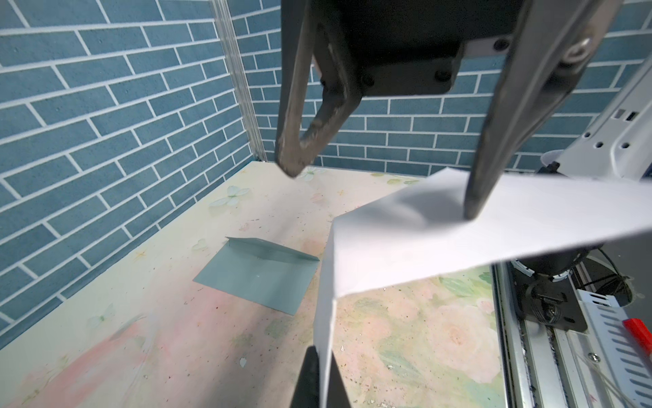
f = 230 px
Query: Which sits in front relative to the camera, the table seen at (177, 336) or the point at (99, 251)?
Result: The nearer one is the table seen at (177, 336).
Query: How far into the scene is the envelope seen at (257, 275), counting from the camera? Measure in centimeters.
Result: Around 43.0 centimeters.
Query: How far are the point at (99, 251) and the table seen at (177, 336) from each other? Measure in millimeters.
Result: I'd say 308 millimeters.
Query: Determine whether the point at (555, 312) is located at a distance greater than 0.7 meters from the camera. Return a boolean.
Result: false
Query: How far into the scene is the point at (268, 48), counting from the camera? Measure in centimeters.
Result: The camera is 64.6 centimeters from the point at (268, 48).
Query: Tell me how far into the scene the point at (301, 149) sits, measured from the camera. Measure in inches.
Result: The camera is 4.2 inches from the point at (301, 149).
